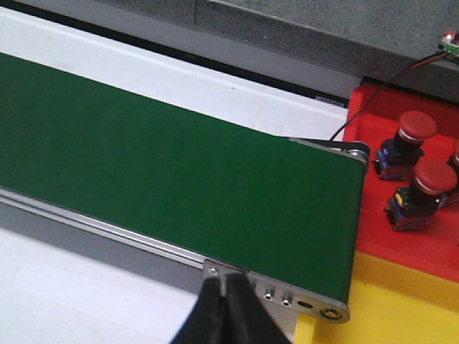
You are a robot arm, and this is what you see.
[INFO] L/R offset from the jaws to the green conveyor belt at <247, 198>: 0.017 m to the right.
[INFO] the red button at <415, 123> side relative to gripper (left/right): Right.
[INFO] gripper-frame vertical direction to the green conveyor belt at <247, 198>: Down.
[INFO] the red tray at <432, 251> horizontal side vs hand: Right.
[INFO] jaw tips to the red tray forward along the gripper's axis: 0.282 m.
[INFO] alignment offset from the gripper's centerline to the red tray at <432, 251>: 0.206 m to the right; 0.131 m down.
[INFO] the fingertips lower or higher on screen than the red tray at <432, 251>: Lower.
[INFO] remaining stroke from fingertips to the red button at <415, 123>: 0.329 m.
